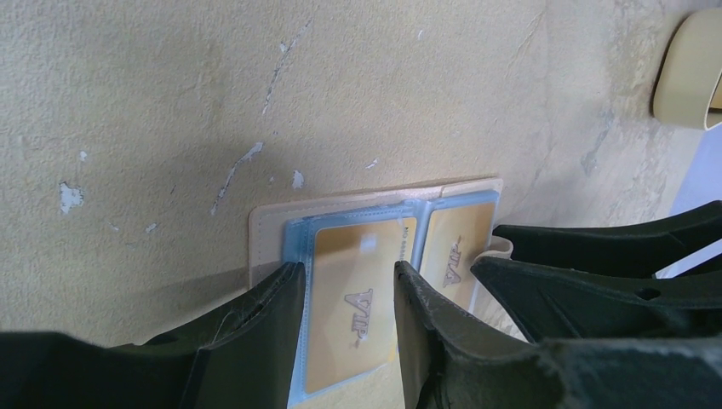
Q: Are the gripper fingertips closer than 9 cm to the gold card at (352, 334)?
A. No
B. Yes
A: B.
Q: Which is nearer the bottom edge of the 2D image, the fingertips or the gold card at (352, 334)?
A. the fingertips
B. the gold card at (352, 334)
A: B.
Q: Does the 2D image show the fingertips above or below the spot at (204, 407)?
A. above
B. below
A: A.
